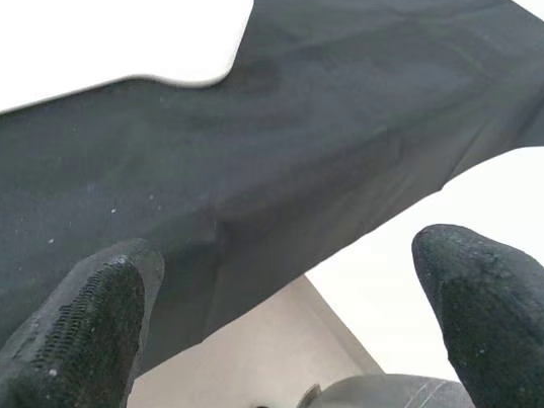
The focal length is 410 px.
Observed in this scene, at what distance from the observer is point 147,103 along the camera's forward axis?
0.739 ft

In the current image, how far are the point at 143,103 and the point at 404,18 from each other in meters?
0.284

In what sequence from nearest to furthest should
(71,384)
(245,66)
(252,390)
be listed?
(71,384) → (245,66) → (252,390)

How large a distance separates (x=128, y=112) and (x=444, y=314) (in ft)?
0.613

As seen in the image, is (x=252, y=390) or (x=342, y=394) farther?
(x=252, y=390)

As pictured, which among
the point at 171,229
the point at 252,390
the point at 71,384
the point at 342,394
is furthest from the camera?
the point at 252,390

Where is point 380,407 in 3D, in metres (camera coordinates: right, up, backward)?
(0.099, -0.187, -0.382)

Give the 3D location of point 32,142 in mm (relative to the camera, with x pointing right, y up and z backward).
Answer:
(-113, 29, -193)

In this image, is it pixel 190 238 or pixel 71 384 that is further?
pixel 190 238

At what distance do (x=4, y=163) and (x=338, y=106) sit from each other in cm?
19.9

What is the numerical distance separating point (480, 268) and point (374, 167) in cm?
21.7

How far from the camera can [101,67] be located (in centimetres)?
21.8

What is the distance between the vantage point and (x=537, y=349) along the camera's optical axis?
0.064m

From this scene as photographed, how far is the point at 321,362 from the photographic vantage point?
2.837 ft

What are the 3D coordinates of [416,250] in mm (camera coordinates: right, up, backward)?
(35, -11, -100)

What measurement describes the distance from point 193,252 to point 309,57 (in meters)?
0.179

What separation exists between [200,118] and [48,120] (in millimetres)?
77

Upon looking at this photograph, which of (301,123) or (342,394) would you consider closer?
(301,123)

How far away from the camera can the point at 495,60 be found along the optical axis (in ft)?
1.312

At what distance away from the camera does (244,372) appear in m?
0.833

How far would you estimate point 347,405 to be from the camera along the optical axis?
41.6cm

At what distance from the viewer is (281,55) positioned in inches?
11.64

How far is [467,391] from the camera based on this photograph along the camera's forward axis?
81mm
